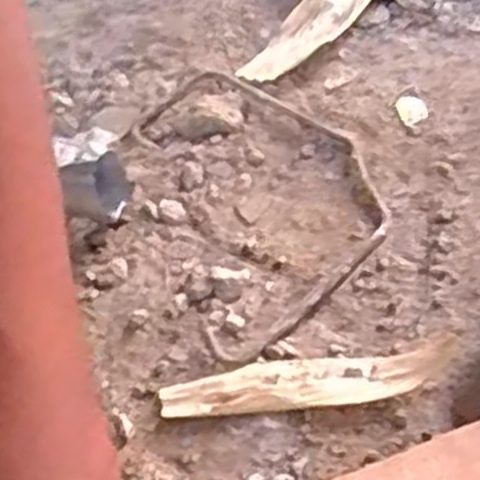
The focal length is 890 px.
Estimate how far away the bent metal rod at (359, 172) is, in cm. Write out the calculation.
Edges: (199, 70), (295, 329)
Real size ≈ 14.9 cm
Size in the image = √((295 - 199)² + (329 - 70)²) = 276 px
Distance from the camera = focal length × real size / size in the image = 890 × 14.9 / 276 = 48.0 cm
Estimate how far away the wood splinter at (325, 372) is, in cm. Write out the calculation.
Edges: (159, 405), (450, 361)
Real size ≈ 13.0 cm
Size in the image = √((450 - 159)² + (405 - 361)²) = 294 px
Distance from the camera = focal length × real size / size in the image = 890 × 13.0 / 294 = 39.4 cm
